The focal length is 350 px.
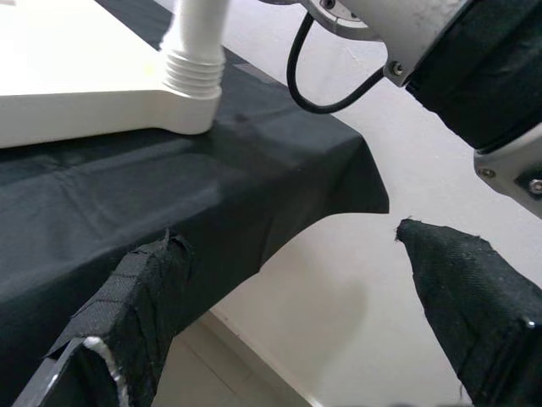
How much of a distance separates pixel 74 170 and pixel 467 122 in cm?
22.1

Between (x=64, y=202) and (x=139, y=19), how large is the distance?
0.360 m

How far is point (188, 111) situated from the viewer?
0.951 ft

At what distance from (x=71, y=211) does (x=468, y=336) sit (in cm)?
20.0

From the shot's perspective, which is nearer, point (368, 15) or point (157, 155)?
point (368, 15)

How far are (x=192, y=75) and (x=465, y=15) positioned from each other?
213 mm

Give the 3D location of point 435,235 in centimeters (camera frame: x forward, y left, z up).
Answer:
(9.0, -4.3, -0.8)

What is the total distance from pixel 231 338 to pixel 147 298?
2.806ft

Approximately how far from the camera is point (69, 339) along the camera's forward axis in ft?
0.201

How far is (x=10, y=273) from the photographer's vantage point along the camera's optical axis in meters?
0.160

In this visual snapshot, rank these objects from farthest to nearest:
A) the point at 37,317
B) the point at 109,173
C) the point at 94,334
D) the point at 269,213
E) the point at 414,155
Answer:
1. the point at 414,155
2. the point at 269,213
3. the point at 109,173
4. the point at 37,317
5. the point at 94,334

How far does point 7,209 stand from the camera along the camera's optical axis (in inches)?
7.12

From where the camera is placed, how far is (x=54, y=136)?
22.7 centimetres

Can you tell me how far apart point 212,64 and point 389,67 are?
0.580 ft

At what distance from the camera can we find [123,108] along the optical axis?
0.257m

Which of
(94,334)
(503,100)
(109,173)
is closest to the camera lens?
(94,334)

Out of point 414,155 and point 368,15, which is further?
point 414,155

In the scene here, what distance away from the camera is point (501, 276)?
0.227 feet

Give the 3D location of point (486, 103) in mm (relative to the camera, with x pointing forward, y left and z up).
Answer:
(123, -77, 36)

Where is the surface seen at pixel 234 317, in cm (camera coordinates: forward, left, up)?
(84.6, 9.7, -28.2)

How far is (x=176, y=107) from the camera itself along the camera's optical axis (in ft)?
0.932

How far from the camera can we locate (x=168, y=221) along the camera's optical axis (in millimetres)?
218
